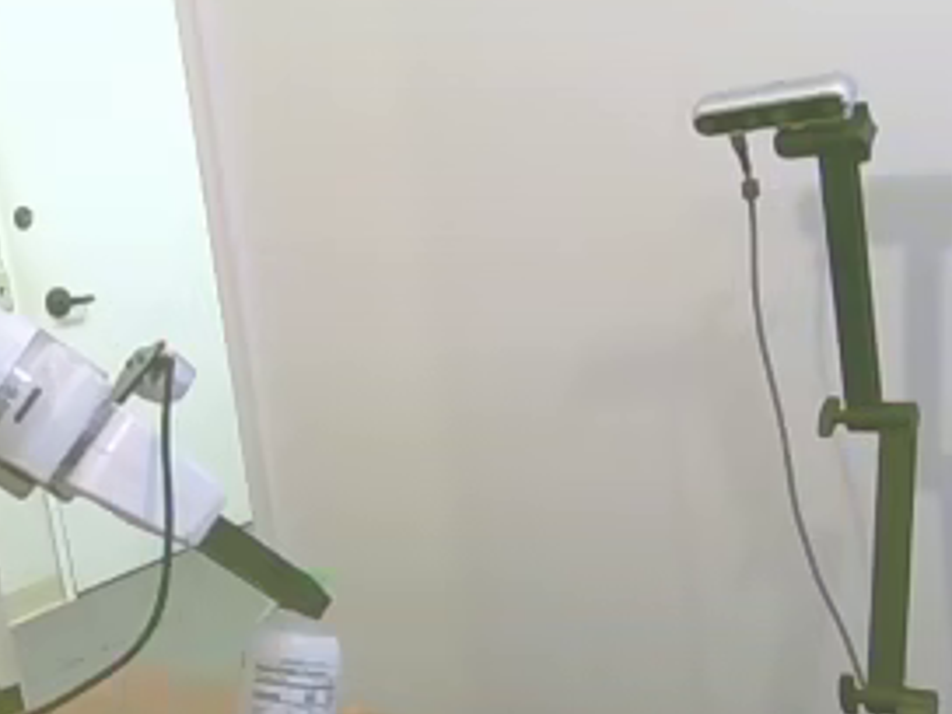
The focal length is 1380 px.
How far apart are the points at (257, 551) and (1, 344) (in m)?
0.18
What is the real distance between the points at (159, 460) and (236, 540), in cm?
9.9
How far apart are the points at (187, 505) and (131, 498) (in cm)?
2.8
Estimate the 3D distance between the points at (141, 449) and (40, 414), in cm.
5.8
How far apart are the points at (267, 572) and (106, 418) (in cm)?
14.4
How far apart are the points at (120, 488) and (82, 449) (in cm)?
3.1
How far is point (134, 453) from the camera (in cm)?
69.8
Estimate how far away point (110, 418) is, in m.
0.70
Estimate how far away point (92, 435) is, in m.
0.71
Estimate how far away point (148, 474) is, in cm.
69.8
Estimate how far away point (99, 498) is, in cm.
69.6
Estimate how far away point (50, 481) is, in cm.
70.0
